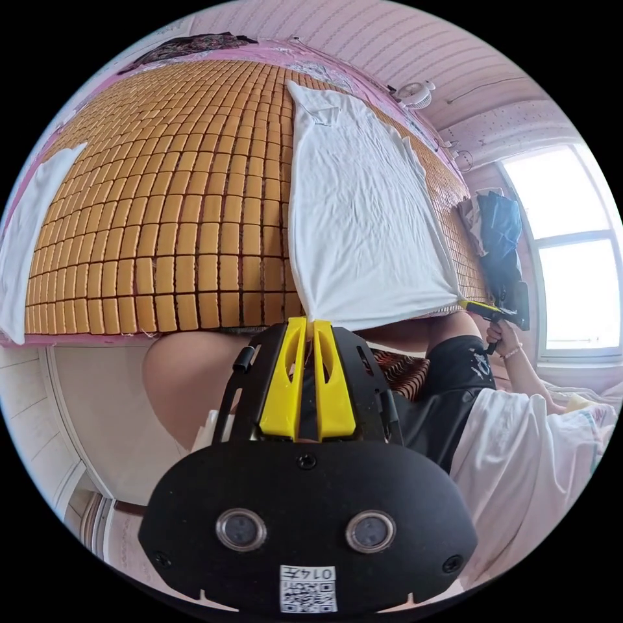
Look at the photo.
### If you measured from the camera, would the spot at (156, 297) or the spot at (260, 407) be closer?
The spot at (260, 407)

### Which is nearer to the camera, would you say: the spot at (405, 181) or the spot at (213, 232)?
The spot at (213, 232)

### Camera-to-spot at (206, 294) range? [centimeters]
Roughly 18 cm

### Compute the depth of the spot at (302, 220) in camera coordinates. [centimeters]
Roughly 23 cm

